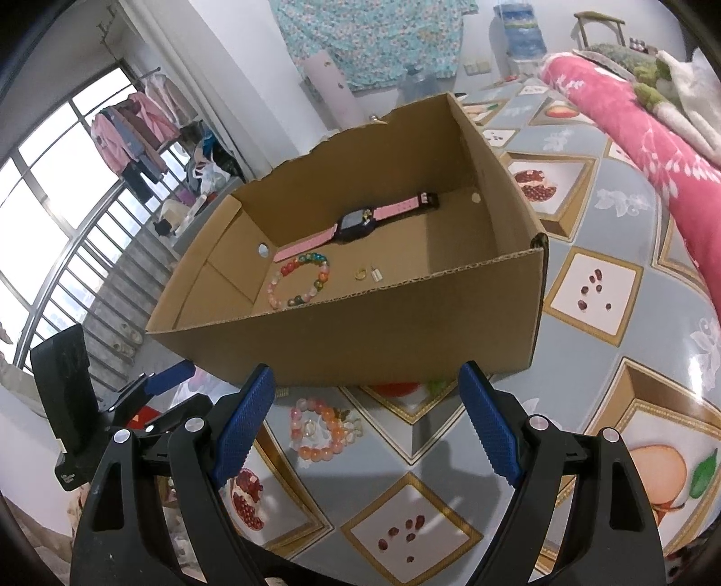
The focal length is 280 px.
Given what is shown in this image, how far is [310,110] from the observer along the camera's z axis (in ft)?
5.251

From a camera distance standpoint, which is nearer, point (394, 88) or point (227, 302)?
point (227, 302)

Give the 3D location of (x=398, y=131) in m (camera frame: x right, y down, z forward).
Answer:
(0.031, -0.158, 0.231)

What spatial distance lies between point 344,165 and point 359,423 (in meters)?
0.243

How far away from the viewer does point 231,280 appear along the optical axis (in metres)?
0.299

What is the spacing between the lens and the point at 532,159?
24.4 cm

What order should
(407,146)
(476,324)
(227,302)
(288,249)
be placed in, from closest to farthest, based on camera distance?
(476,324), (407,146), (227,302), (288,249)

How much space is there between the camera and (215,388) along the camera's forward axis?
0.892ft

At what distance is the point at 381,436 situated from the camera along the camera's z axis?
0.166 meters

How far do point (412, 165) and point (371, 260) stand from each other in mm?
108

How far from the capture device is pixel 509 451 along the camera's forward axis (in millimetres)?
63

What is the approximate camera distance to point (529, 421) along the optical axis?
69 millimetres

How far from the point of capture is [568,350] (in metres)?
0.134

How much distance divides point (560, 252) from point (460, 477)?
172mm

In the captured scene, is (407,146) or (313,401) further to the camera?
(407,146)

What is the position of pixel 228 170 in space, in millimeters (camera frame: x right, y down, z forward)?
(-941, -871, 1600)

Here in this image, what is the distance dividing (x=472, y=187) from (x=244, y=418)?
0.931 feet

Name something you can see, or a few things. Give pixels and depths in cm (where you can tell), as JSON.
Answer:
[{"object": "tag", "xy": [378, 274], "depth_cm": 25.3}, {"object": "orange-pink bead bracelet", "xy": [317, 430]}, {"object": "glossy fruit-print cloth", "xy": [599, 289], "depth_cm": 13.8}, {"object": "pink blanket", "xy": [631, 122]}, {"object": "pink-strapped watch", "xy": [356, 221], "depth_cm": 29.6}, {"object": "multicolour bead bracelet", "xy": [302, 280]}]
